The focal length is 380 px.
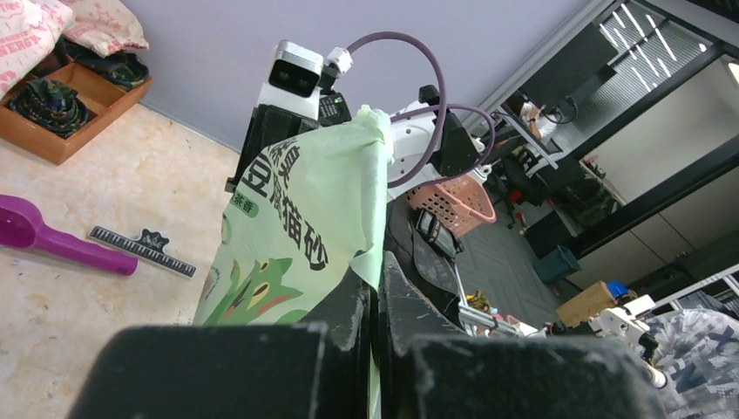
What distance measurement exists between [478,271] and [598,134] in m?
2.822

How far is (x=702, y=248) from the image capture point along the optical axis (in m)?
4.110

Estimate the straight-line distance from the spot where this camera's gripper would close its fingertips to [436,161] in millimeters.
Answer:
431

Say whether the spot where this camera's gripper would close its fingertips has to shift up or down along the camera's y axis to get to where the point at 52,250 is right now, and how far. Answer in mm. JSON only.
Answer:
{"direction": "down", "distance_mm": 30}

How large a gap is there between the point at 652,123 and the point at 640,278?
184.5cm

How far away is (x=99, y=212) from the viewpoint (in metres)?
0.547

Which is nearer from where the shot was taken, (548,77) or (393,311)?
(393,311)

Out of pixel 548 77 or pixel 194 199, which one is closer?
pixel 194 199

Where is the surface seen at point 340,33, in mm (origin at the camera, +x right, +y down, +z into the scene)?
(-71, -353, 753)

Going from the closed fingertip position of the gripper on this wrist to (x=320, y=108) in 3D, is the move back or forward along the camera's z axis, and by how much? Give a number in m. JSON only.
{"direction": "forward", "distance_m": 0.285}

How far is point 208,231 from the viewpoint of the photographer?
2.144 ft

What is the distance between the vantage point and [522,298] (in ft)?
11.143

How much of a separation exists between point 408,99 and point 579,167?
14.202 ft

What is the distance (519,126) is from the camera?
1086 millimetres

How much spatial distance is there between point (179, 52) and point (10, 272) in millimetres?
499

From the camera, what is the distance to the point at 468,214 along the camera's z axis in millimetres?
1067

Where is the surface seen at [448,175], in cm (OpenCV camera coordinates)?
(11.3, -5.3, 58.7)

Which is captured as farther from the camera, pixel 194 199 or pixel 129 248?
pixel 194 199

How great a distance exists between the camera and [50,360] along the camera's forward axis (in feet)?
1.351

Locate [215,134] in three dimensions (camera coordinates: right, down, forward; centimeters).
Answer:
(-35.7, -16.7, 83.6)

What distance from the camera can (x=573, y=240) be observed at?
4235mm

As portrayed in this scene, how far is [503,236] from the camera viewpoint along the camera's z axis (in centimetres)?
406.5

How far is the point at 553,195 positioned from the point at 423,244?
4321mm

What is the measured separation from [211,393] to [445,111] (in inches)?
19.94

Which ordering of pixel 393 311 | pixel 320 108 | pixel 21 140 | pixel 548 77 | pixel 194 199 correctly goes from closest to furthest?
pixel 393 311, pixel 320 108, pixel 21 140, pixel 194 199, pixel 548 77

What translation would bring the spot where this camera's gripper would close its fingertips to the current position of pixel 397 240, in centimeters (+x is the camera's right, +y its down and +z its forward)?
(5.2, 5.4, 74.9)

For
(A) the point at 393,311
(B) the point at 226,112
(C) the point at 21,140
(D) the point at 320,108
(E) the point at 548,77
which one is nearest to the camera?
(A) the point at 393,311
